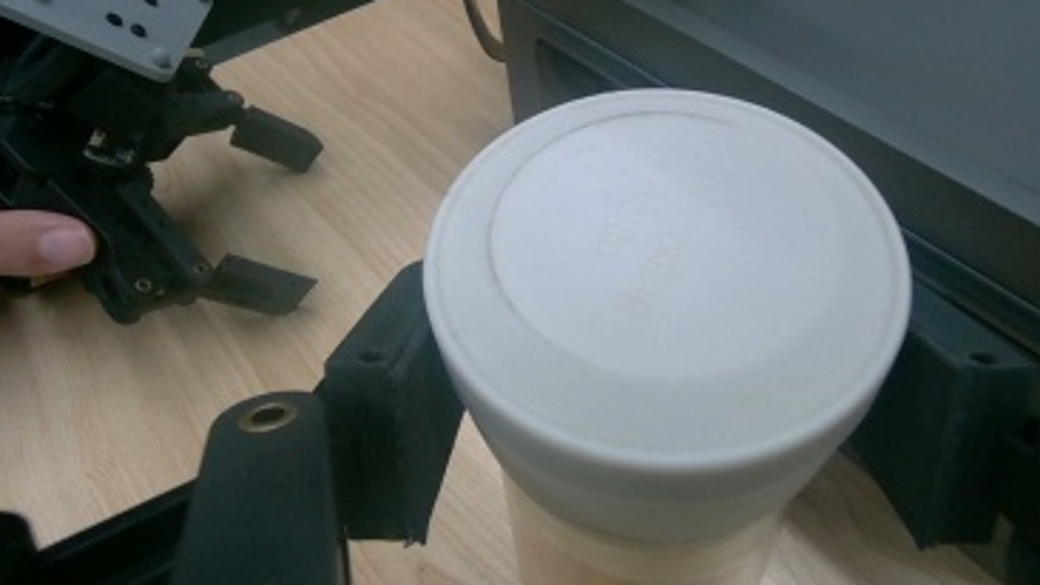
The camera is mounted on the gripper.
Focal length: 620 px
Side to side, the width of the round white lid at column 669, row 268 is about 56 mm.
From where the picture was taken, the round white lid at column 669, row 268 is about 72 mm away.
